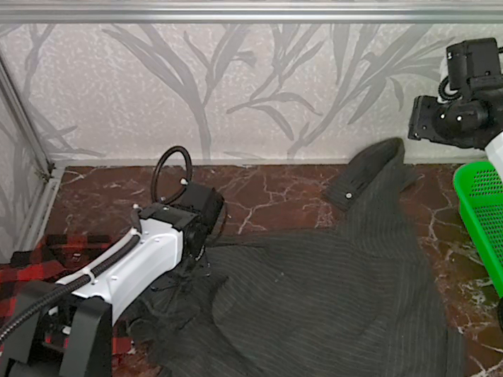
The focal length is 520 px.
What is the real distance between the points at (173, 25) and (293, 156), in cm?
42.8
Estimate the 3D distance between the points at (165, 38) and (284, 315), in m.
0.59
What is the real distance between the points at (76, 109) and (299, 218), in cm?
55.7
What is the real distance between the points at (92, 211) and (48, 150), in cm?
22.2
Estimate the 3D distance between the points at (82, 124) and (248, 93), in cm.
39.6
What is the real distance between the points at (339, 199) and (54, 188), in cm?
67.0
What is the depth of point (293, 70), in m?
1.10
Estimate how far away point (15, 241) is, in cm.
116.9
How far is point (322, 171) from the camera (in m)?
1.24
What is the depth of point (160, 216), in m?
0.69
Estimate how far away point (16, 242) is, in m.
1.17
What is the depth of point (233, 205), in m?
1.18
